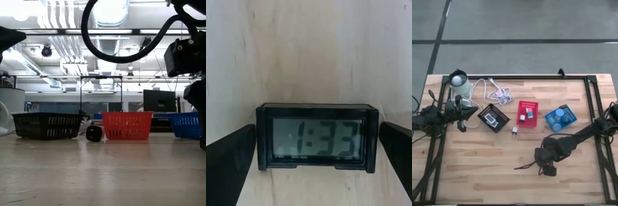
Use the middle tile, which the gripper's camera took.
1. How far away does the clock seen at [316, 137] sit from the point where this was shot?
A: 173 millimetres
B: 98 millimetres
B
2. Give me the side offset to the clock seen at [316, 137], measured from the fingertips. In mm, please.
left: 5 millimetres
